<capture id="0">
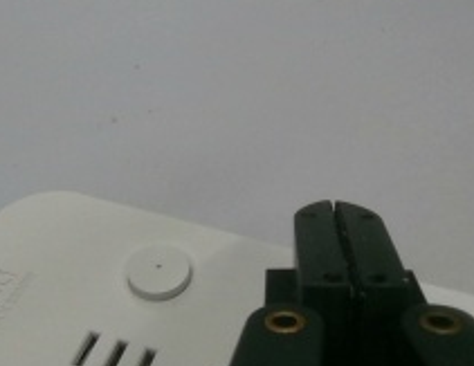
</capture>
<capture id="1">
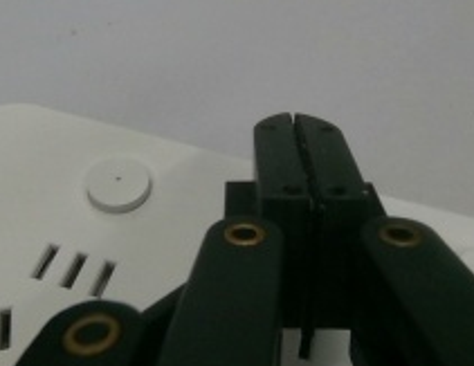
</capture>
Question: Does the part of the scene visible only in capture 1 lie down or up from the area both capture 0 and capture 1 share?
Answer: down

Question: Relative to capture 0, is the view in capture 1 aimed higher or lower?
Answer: lower

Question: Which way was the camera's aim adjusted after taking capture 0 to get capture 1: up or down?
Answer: down

